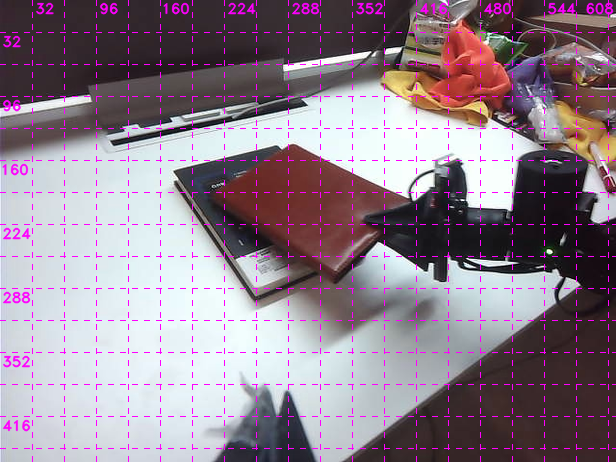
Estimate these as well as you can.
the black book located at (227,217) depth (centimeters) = 57.8
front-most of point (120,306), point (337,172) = point (120,306)
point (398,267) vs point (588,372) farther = point (588,372)
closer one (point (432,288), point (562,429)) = point (432,288)
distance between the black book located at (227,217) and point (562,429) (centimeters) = 123.3
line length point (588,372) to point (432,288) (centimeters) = 118.4
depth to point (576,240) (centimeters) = 41.3
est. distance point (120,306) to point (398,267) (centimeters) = 34.5
